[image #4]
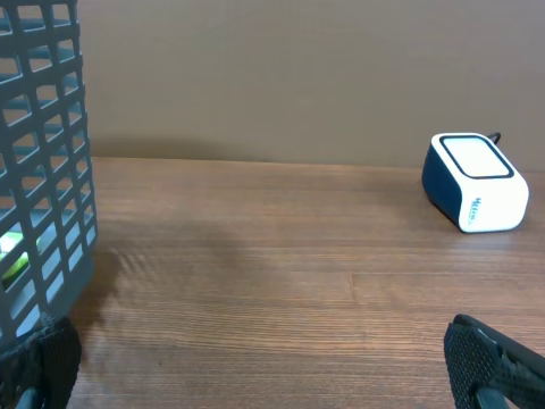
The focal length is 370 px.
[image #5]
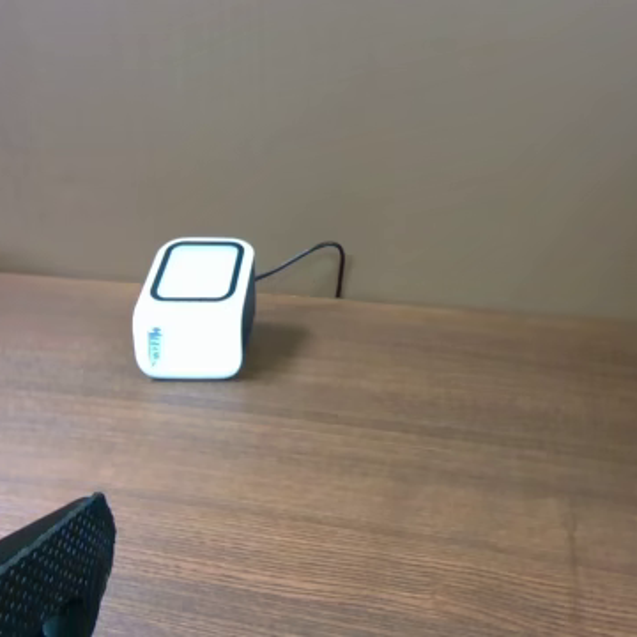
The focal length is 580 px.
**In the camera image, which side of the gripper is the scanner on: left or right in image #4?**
right

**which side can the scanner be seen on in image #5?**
left

